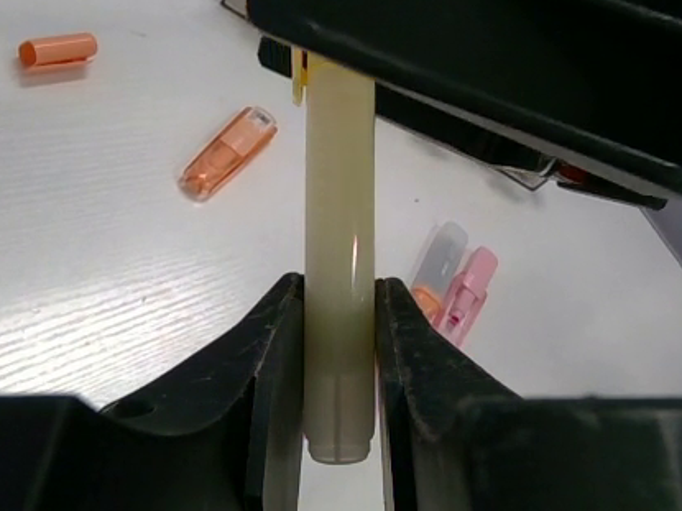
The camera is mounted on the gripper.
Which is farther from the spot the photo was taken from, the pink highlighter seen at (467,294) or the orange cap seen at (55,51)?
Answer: pink highlighter
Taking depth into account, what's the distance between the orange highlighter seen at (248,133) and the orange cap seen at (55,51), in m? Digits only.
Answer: 0.120
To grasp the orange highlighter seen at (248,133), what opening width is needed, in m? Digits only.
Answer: 0.025
